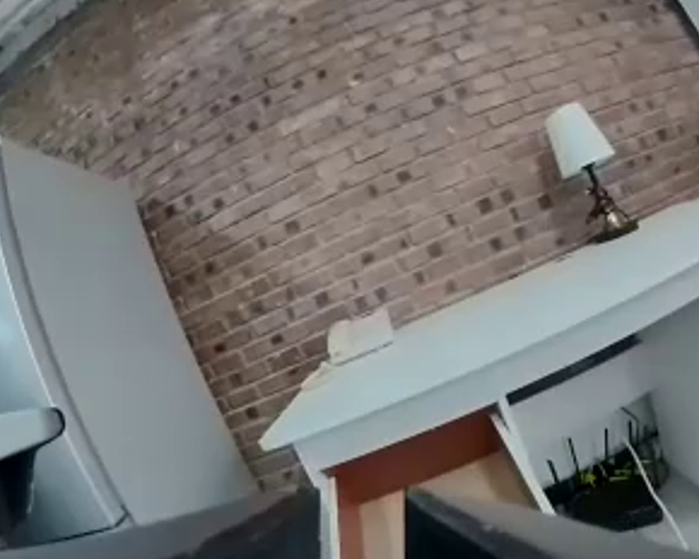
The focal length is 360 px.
Question: How far away from the viewer does the drawer at pixel [427, 454] sit in m?
Answer: I'd estimate 0.539m.

Question: Any idea how far the drawer at pixel [427, 454] is from the desk at pixel [555, 321] in m?
Answer: Best guess: 0.289m.

Question: Of the desk at pixel [555, 321] and the spot at [157, 227], which has the smaller depth?
Answer: I'd say the desk at pixel [555, 321].

Question: How much greater is the camera distance to the spot at [112, 51] than to the spot at [562, 384] in m?
Answer: Depth difference is 0.271m.

Question: Which is the more faraway one, the spot at [169, 502] or the spot at [280, 114]?
Answer: The spot at [280, 114] lies farther out.

